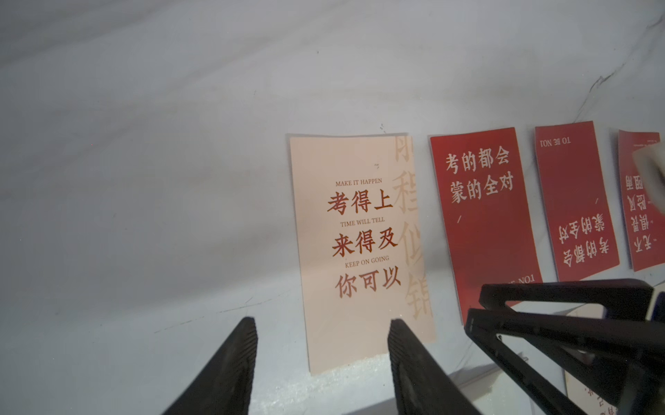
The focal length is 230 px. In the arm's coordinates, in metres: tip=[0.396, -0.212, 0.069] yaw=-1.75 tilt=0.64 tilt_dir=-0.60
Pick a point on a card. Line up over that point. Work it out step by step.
Card: at (354, 175)
Spot straight below the gripper: (304, 296)
Error right in the picture ≈ 0.035 m
Error up in the picture ≈ 0.075 m
Picture right, in the arm's axes = (cos(yaw), sin(yaw)) = (cos(-1.75), sin(-1.75)) = (-0.178, -0.984)
Picture up, in the arm's axes = (-sin(yaw), cos(yaw)) = (0.984, -0.178)
Move = error right × picture right + error up × picture up = 0.035 × (-0.178, -0.984) + 0.075 × (0.984, -0.178) = (0.068, -0.048) m
Target = tip + move = (0.396, -0.212) + (0.068, -0.048) = (0.464, -0.260) m
Distance to move = √(0.068² + (-0.048)²) = 0.083 m
Lined up to begin with (within 0.02 m)? 0.083 ≥ 0.02, so no
